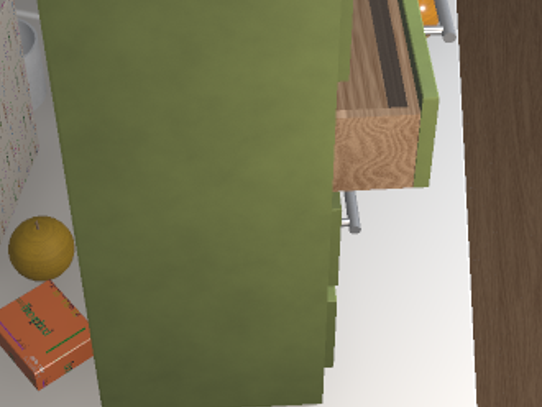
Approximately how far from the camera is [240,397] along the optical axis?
47.50 inches

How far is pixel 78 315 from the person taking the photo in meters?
1.251

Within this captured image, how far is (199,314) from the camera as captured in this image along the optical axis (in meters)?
1.112

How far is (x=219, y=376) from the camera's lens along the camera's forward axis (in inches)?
46.46

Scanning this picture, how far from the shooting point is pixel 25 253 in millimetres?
1272

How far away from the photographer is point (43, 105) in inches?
57.82

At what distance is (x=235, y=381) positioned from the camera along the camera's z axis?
1.187 metres

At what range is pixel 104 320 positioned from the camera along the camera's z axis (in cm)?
111.1
